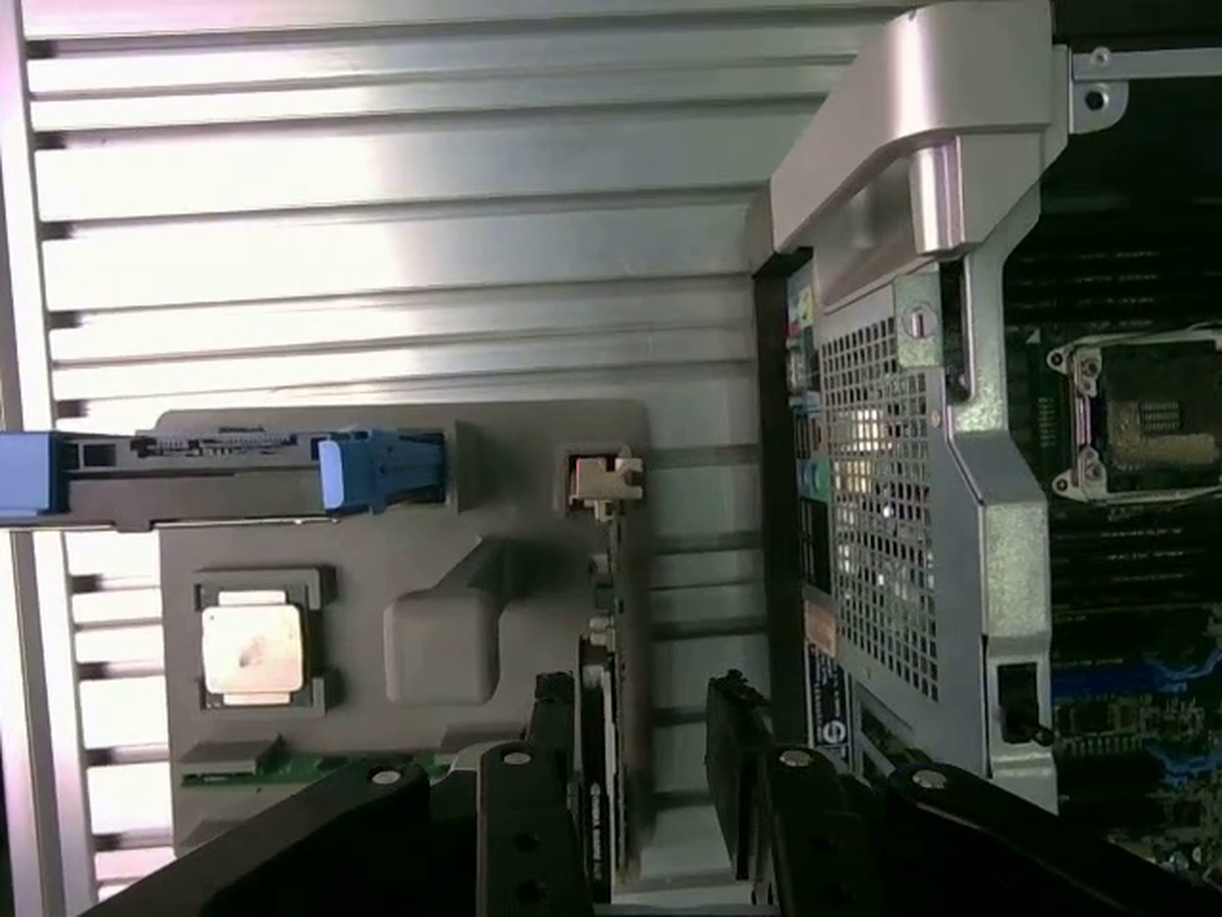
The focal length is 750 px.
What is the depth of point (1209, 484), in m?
0.33
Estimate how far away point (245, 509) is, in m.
0.19
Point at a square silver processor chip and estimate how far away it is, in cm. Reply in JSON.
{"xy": [252, 640], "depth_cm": 32.0}
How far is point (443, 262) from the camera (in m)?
0.34
